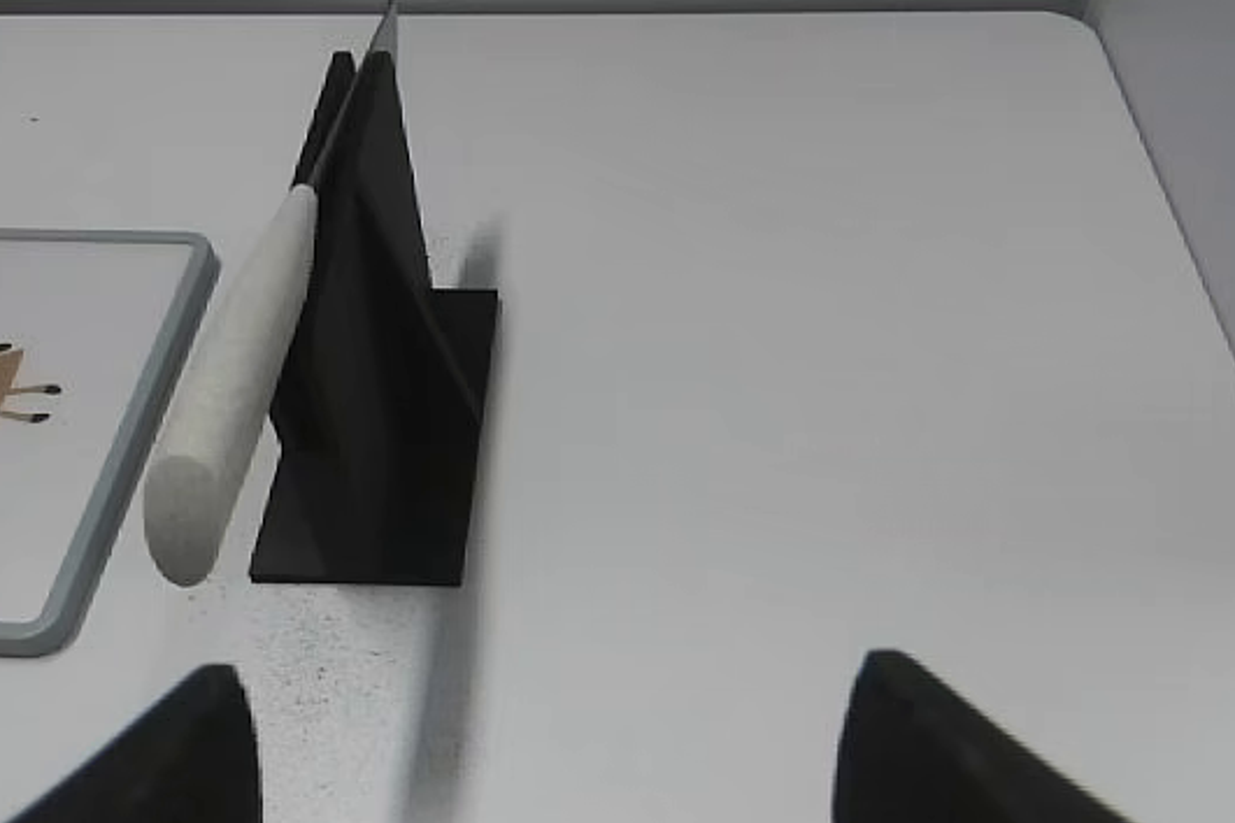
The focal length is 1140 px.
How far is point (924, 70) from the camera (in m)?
0.588
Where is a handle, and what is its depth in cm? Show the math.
Pixel: (236, 384)
Edges: (184, 365), (272, 395)
Size in pixels = sqrt((272 - 184)**2 + (395 - 365)**2) = 93 px
Physical size ~ 2.2 cm
Distance from the camera = focal length * physical size / size in pixels = 1140 * 2.2 / 93 = 27.0 cm
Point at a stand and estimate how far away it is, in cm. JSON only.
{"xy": [375, 394], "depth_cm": 39.6}
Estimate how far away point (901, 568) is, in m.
0.407
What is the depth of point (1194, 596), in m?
0.395
